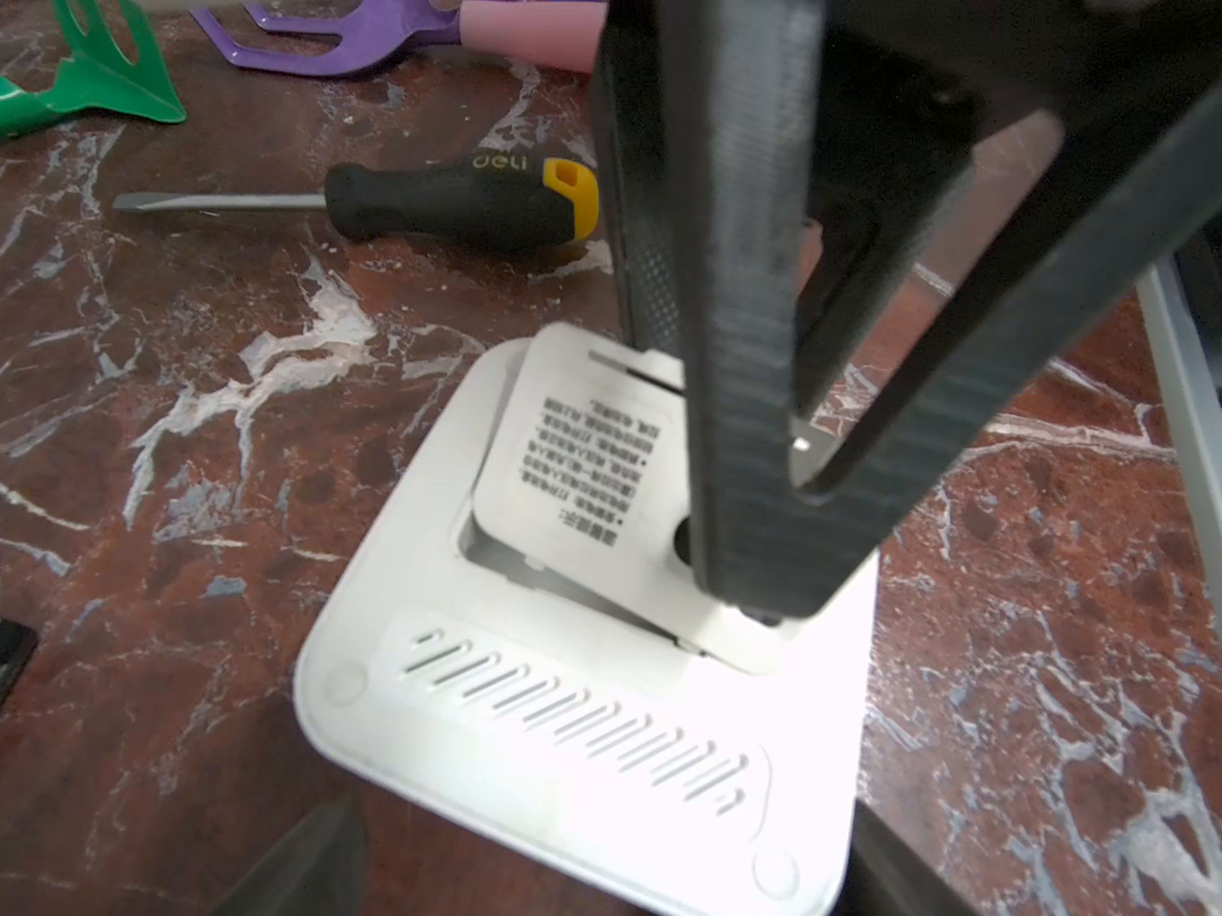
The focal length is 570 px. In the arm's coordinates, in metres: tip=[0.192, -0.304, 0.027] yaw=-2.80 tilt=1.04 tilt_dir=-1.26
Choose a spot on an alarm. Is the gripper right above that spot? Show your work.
Alarm: at (570, 749)
Spot straight below the gripper: (587, 829)
Gap right in the picture ~ -0.004 m
Gap up in the picture ~ 0.008 m
Picture right, in the arm's axes = (cos(yaw), sin(yaw)) = (cos(-2.80), sin(-2.80)) = (-0.942, -0.335)
Picture up, in the arm's axes = (-sin(yaw), cos(yaw)) = (0.335, -0.942)
Move = gap right * picture right + gap up * picture up = -0.004 * (-0.942, -0.335) + 0.008 * (0.335, -0.942) = (0.006, -0.006) m
Target = tip + move = (0.192, -0.304) + (0.006, -0.006) = (0.198, -0.310) m
Length of the move = sqrt(0.006**2 + (-0.006)**2) = 0.008 m
Lined up (within 0.02 m)? 0.008 < 0.02, so yes
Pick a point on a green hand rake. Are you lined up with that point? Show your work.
Green hand rake: at (64, 87)
Spot straight below the gripper: (587, 829)
Gap right in the picture ~ -0.201 m
Gap up in the picture ~ 0.240 m
Picture right, in the arm's axes = (cos(yaw), sin(yaw)) = (cos(-2.80), sin(-2.80)) = (-0.942, -0.335)
Picture up, in the arm's axes = (-sin(yaw), cos(yaw)) = (0.335, -0.942)
Move = gap right * picture right + gap up * picture up = -0.201 * (-0.942, -0.335) + 0.240 * (0.335, -0.942) = (0.270, -0.159) m
Target = tip + move = (0.192, -0.304) + (0.270, -0.159) = (0.462, -0.463) m
Length of the move = sqrt(0.270**2 + (-0.159)**2) = 0.313 m
Lined up (within 0.02 m)? 0.313 >= 0.02, so no
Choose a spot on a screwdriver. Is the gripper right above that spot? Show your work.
Screwdriver: at (464, 201)
Spot straight below the gripper: (587, 829)
Gap right in the picture ~ -0.038 m
Gap up in the picture ~ 0.163 m
Picture right, in the arm's axes = (cos(yaw), sin(yaw)) = (cos(-2.80), sin(-2.80)) = (-0.942, -0.335)
Picture up, in the arm's axes = (-sin(yaw), cos(yaw)) = (0.335, -0.942)
Move = gap right * picture right + gap up * picture up = -0.038 * (-0.942, -0.335) + 0.163 * (0.335, -0.942) = (0.090, -0.141) m
Target = tip + move = (0.192, -0.304) + (0.090, -0.141) = (0.282, -0.445) m
Length of the move = sqrt(0.090**2 + (-0.141)**2) = 0.167 m
Lined up (within 0.02 m)? 0.167 >= 0.02, so no
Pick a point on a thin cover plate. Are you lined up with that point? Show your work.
Thin cover plate: at (570, 477)
Spot straight below the gripper: (587, 829)
Gap right in the picture ~ -0.003 m
Gap up in the picture ~ 0.047 m
Picture right, in the arm's axes = (cos(yaw), sin(yaw)) = (cos(-2.80), sin(-2.80)) = (-0.942, -0.335)
Picture up, in the arm's axes = (-sin(yaw), cos(yaw)) = (0.335, -0.942)
Move = gap right * picture right + gap up * picture up = -0.003 * (-0.942, -0.335) + 0.047 * (0.335, -0.942) = (0.019, -0.043) m
Target = tip + move = (0.192, -0.304) + (0.019, -0.043) = (0.211, -0.347) m
Length of the move = sqrt(0.019**2 + (-0.043)**2) = 0.047 m
Lined up (within 0.02 m)? 0.047 >= 0.02, so no
